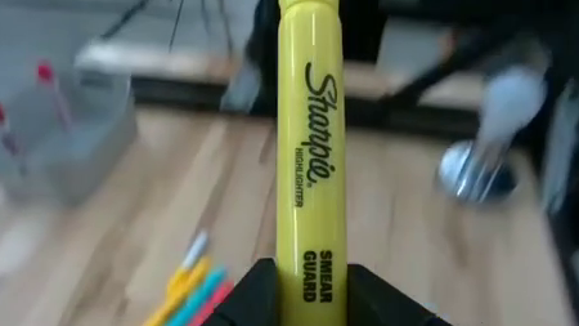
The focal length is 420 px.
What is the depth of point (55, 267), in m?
0.459
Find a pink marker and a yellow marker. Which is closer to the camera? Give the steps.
Pink marker: pixel (48, 80), depth ≈ 53.2 cm
Yellow marker: pixel (310, 255), depth ≈ 9.8 cm
Depths: 9.8 < 53.2
Closer: yellow marker
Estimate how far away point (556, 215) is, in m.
0.496
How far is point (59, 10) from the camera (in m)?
2.910
